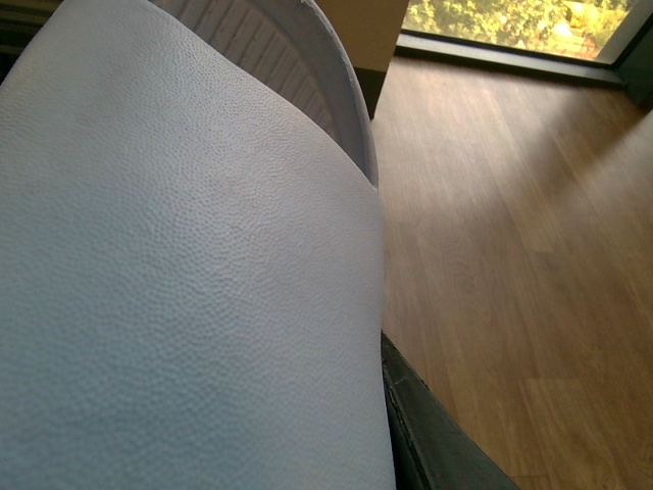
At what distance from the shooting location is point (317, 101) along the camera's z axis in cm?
10.6

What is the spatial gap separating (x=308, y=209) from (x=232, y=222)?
0.014 m

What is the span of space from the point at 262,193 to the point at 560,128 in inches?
49.20

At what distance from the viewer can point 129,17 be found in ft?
0.238

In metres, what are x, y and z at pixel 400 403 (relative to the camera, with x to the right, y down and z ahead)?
(0.013, 0.026, 0.069)

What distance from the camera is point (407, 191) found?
79.0 centimetres

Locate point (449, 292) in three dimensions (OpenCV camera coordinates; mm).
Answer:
(202, 70, 669)

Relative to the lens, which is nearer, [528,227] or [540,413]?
[540,413]

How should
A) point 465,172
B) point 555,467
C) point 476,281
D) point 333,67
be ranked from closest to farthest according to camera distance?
point 333,67 < point 555,467 < point 476,281 < point 465,172

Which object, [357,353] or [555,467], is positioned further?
[555,467]

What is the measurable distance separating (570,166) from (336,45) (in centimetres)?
107.4

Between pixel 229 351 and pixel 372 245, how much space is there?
0.038m

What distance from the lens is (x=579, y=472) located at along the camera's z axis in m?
0.541

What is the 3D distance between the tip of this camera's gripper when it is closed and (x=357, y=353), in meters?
0.031

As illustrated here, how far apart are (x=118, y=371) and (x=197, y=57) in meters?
0.053

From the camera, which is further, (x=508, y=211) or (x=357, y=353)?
(x=508, y=211)

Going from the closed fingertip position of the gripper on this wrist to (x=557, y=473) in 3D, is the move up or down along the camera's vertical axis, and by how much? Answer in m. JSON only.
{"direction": "down", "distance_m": 0.274}

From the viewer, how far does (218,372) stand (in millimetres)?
54

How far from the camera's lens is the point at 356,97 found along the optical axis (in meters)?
0.101

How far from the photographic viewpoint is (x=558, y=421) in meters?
0.578

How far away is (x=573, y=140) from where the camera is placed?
1.060 metres

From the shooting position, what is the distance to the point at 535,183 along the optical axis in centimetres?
90.4

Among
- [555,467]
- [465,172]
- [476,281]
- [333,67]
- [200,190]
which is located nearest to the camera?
[200,190]

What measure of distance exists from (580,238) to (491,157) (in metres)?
0.257

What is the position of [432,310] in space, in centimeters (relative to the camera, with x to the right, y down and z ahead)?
(16.7, 9.7, 64.3)

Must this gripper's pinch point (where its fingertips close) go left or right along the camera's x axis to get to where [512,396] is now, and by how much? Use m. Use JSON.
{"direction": "right", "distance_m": 0.262}

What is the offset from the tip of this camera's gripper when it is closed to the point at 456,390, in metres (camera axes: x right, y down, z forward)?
(0.176, 0.177, 0.474)
